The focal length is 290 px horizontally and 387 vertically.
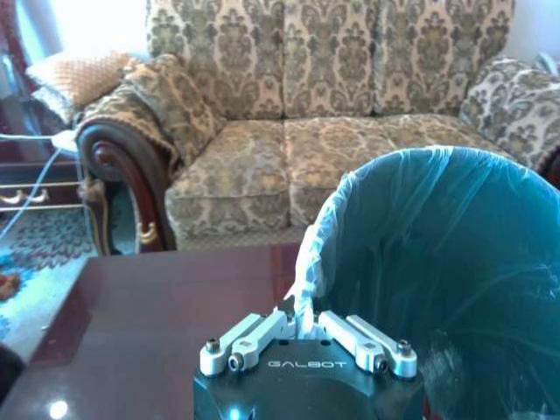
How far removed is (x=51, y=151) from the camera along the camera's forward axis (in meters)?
1.318

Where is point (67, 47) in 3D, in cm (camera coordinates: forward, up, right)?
(177.5, 78.3, -135.2)

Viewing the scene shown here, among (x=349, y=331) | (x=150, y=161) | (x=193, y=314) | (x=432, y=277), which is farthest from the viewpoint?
(x=150, y=161)

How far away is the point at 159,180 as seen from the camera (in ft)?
4.069

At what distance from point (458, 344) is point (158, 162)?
120.3cm

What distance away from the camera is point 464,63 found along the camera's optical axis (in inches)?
63.72

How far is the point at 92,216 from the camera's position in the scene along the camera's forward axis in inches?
52.75

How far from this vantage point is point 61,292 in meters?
1.392

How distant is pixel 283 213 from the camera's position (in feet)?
4.138

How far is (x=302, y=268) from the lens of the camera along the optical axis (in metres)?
0.227

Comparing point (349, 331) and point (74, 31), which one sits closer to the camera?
point (349, 331)

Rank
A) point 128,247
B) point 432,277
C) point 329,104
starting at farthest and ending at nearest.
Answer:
1. point 329,104
2. point 128,247
3. point 432,277

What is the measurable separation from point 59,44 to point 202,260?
1.727 meters

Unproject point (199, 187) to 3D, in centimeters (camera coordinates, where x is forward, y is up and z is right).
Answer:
(122.8, 8.6, -36.0)

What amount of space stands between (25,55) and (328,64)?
5.868ft

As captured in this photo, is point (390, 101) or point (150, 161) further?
point (390, 101)

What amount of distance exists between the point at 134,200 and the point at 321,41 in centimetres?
114.8

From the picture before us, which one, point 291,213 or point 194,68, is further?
point 194,68

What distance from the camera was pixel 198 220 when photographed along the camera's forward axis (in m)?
1.250

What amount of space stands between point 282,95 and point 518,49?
1.665 meters

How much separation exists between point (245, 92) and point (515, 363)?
5.070 feet

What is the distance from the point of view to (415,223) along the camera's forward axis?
290 millimetres

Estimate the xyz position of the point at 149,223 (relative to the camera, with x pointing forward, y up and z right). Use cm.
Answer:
(129.5, -3.2, -61.2)
